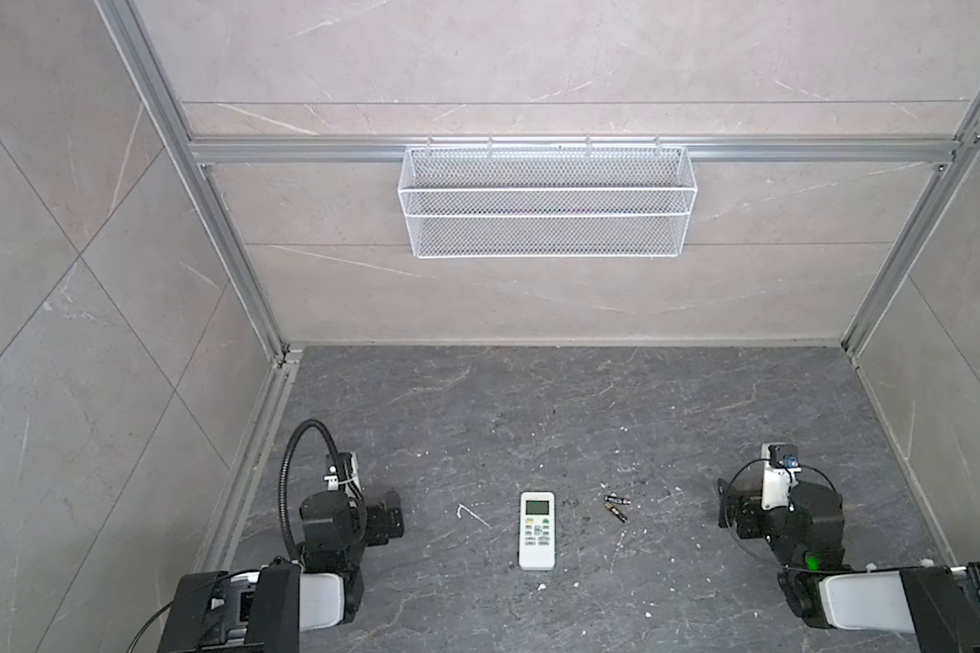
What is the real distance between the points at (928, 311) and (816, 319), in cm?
21.8
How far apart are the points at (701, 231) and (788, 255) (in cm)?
18.3
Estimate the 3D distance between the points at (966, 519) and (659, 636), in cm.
54.0
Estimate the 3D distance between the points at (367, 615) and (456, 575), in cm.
14.0
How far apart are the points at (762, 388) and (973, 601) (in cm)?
67.2
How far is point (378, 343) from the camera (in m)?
1.26
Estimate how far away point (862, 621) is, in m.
0.63
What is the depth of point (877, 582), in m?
0.60
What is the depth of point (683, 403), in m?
1.14
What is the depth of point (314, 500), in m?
0.76
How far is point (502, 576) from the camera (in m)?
0.92
